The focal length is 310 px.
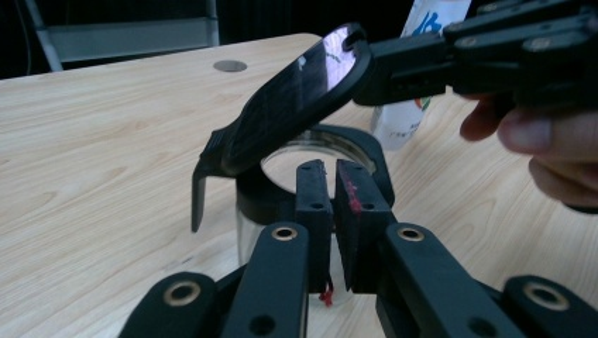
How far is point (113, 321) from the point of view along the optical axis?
0.531 feet

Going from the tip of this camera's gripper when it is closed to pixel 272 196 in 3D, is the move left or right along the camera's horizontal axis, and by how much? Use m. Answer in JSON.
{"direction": "left", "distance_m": 0.020}

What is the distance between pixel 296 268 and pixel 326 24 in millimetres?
1422

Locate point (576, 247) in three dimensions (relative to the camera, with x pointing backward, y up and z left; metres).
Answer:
(-0.238, -0.061, -0.216)

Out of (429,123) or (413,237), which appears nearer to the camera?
(413,237)

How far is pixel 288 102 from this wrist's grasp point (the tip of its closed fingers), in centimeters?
3.7

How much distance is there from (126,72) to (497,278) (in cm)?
46.0

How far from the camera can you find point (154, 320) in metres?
0.05

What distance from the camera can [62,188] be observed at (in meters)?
0.23

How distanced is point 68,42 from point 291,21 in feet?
3.20

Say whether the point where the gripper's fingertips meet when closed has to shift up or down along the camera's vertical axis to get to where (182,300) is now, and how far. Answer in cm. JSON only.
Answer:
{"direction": "down", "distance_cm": 1.6}

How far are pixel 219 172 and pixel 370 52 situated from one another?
3.47 inches

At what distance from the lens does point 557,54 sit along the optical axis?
96 mm

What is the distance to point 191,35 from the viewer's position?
1.59 m

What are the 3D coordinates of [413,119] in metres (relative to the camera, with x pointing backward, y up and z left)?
(-0.298, 0.049, -0.112)

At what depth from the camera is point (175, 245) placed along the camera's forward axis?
0.665 ft

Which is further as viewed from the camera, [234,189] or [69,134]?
[69,134]

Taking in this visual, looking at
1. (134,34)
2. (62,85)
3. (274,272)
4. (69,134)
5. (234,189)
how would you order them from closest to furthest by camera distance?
(274,272) < (234,189) < (69,134) < (62,85) < (134,34)

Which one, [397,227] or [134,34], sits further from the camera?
[134,34]

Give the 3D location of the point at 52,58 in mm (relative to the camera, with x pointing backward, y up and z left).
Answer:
(-1262, 462, 1024)

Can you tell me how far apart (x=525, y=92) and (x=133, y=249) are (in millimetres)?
222

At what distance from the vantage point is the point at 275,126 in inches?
4.61

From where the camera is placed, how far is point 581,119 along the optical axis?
0.340 feet

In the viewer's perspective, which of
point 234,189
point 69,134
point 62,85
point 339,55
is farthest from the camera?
point 62,85

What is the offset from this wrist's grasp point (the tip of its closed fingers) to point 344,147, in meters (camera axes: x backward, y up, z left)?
(-0.062, 0.020, -0.016)

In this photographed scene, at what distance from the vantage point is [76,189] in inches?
9.15
